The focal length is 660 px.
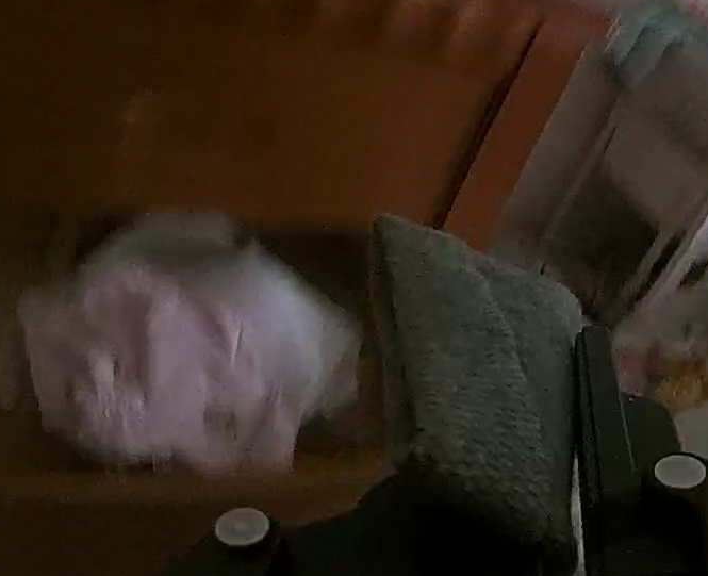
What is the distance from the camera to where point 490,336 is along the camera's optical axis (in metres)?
0.097

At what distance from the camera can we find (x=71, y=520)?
29.1 cm

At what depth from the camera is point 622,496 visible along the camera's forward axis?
0.082 m

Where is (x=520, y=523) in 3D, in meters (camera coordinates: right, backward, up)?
(0.018, -0.075, -0.029)

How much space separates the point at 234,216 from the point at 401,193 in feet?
0.402

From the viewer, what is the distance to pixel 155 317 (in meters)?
0.370

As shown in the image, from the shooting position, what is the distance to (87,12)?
316 mm

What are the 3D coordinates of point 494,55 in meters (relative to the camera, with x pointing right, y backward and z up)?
(0.088, -0.399, 0.151)

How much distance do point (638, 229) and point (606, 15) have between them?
0.757 metres

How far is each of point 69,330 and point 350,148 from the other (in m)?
0.219

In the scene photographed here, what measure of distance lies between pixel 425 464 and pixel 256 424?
33.6 cm

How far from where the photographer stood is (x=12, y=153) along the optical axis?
1.195 feet

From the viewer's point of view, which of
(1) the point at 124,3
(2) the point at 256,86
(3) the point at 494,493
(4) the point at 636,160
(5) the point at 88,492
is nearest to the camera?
(3) the point at 494,493

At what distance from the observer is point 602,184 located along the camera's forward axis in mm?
1015

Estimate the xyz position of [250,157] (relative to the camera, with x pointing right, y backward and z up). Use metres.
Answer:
(-0.069, -0.414, 0.081)

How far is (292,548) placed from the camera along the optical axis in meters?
0.084

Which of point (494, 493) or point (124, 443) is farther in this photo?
point (124, 443)

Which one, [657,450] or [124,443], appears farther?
[124,443]

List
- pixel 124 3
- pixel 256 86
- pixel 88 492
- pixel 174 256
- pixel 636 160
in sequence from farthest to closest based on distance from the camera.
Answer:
pixel 636 160 > pixel 174 256 > pixel 256 86 > pixel 124 3 > pixel 88 492

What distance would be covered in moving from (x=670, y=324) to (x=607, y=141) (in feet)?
1.019

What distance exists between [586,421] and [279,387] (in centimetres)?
35.1

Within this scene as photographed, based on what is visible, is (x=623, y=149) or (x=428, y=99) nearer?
(x=428, y=99)

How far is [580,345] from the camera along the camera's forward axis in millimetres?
114
